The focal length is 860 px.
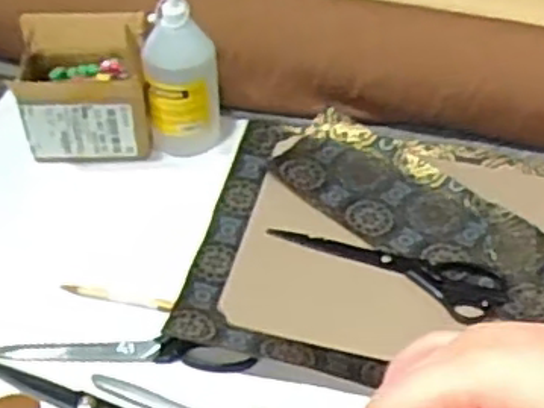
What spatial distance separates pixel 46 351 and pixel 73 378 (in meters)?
0.04

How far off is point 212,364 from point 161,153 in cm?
27.2

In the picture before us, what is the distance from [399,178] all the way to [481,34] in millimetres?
192

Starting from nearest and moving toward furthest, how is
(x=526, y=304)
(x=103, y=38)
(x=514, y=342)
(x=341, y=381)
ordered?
(x=514, y=342) < (x=341, y=381) < (x=526, y=304) < (x=103, y=38)

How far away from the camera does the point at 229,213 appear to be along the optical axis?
89.4 cm

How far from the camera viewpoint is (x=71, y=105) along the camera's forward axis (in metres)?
0.90

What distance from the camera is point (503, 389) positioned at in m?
0.30

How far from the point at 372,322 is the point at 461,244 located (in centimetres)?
14.4

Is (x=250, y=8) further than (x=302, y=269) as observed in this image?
Yes

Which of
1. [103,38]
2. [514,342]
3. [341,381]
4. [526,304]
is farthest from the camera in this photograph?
[103,38]

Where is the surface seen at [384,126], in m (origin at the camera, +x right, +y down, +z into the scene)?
(0.128, -0.088, 0.978)

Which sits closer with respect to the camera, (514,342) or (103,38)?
(514,342)

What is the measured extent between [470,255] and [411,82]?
0.22 meters

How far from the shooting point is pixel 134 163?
94.3 cm

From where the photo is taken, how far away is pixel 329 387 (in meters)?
0.75

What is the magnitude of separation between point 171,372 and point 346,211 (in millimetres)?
261

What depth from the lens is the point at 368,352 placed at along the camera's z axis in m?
0.79

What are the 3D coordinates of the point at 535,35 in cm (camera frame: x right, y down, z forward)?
(29.8, -19.0, 96.6)

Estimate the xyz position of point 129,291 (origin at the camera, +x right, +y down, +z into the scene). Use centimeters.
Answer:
(-13.7, 8.5, 83.0)

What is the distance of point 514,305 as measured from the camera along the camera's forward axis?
822mm

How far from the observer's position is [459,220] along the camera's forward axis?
35.48 inches

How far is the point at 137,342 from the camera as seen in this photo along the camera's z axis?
30.96 inches

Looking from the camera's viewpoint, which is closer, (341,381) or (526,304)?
(341,381)
